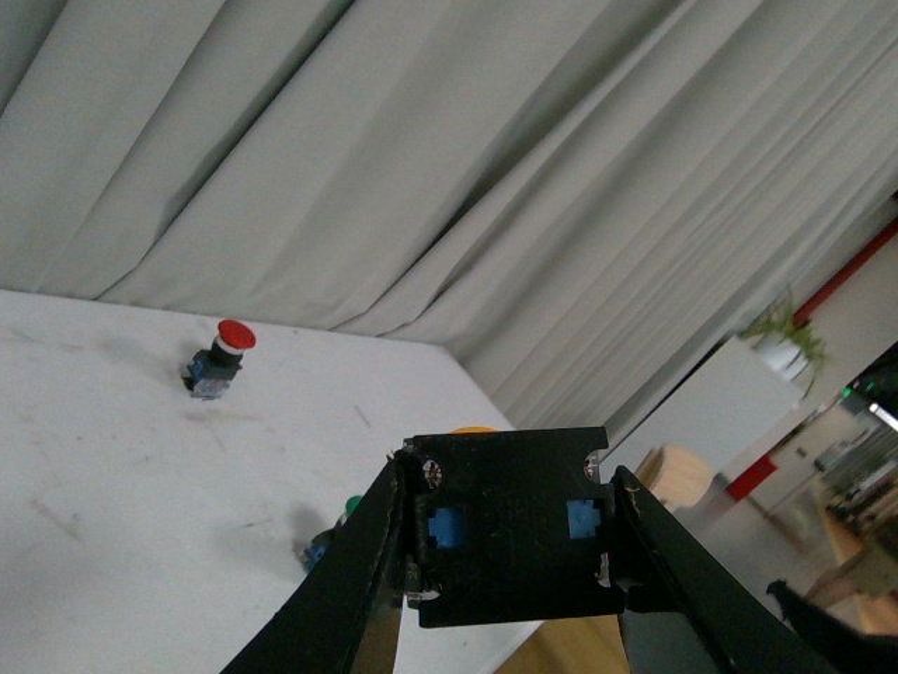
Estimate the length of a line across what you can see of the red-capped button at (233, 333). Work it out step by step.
Physical span ≈ 3.7 cm
Endpoints: (218, 326), (254, 344)
Span in the image = √((254 − 218)² + (344 − 326)²) = 40 px
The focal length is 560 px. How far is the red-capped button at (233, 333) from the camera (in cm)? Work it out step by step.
Depth = focal length × physical span ÷ span in the image = 560 × 3.7 ÷ 40 = 51.8 cm
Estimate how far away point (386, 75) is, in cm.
51.1
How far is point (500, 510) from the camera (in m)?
0.089
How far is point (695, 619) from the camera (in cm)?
6.6
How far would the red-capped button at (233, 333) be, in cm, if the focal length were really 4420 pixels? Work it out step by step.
Depth = focal length × physical span ÷ span in the image = 4420 × 3.7 ÷ 40 = 408.9 cm
